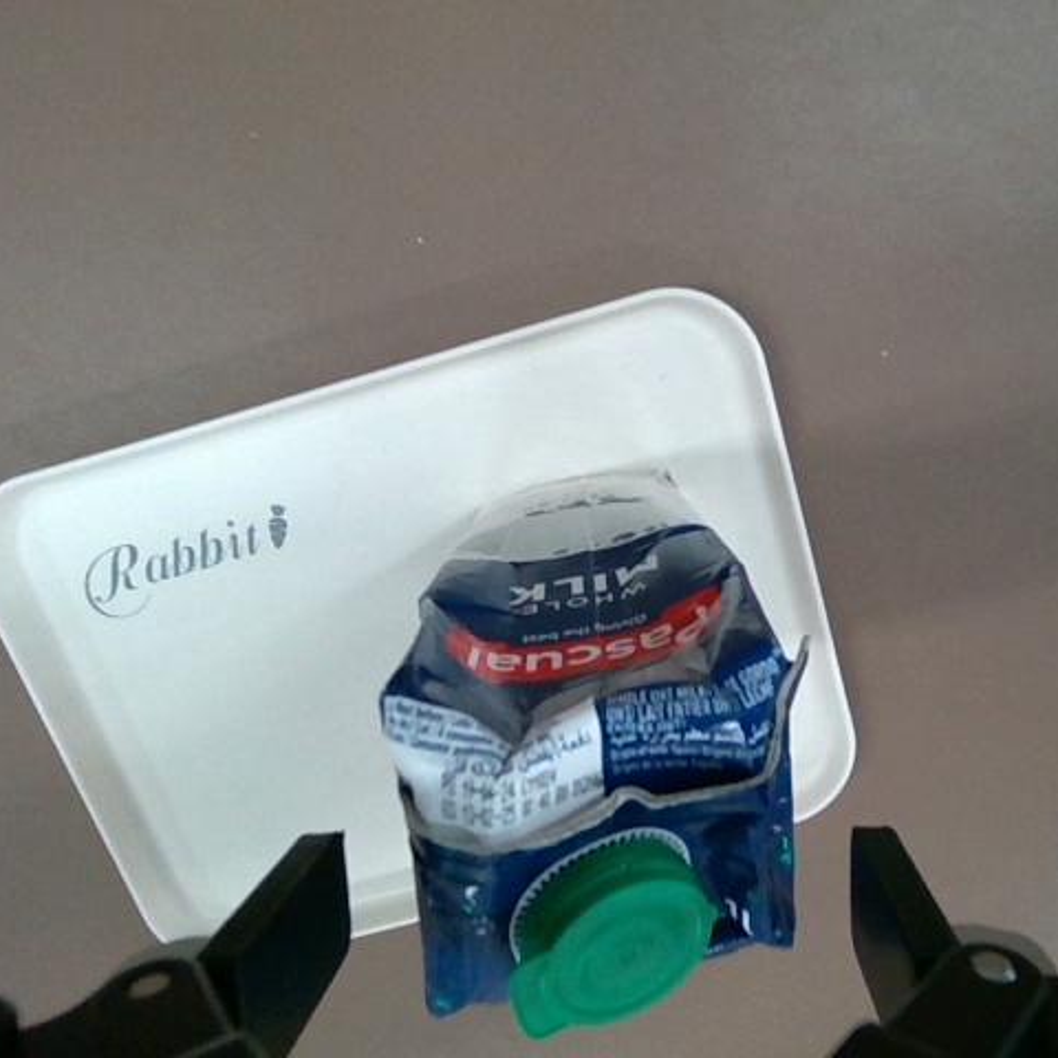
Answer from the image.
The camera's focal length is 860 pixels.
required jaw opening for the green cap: 0.032 meters
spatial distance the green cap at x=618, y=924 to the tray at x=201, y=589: 0.260 meters
